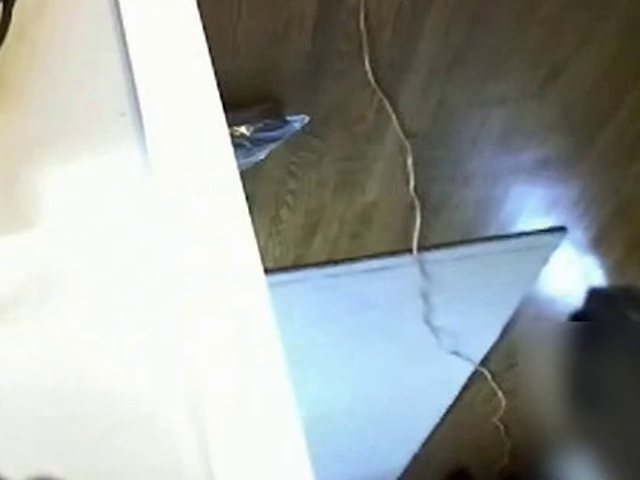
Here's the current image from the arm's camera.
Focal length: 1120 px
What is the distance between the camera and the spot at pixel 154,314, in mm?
868 millimeters
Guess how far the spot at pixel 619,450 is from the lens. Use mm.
160 millimeters
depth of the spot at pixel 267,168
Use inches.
121.8 inches
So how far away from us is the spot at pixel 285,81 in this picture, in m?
2.745 meters
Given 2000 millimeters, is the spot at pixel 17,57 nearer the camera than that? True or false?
true
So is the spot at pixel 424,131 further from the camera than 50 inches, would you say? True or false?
true
